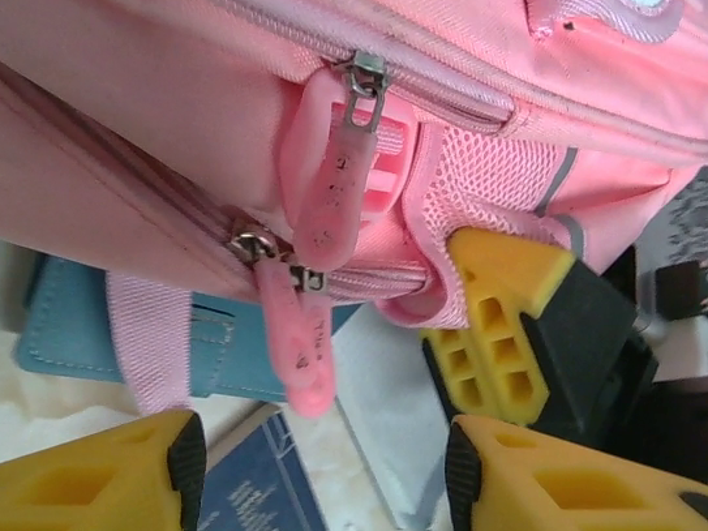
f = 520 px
Measured in 3D, the distance from the teal notebook seen at [82, 325] to the point at [605, 379] is 15.5 centimeters.
The distance of the point at [560, 419] from the point at [441, 278] is about 5.3 centimeters.
Behind the point at [560, 419], at a greater camera distance, sits the point at [565, 149], by 3.7 centimeters.
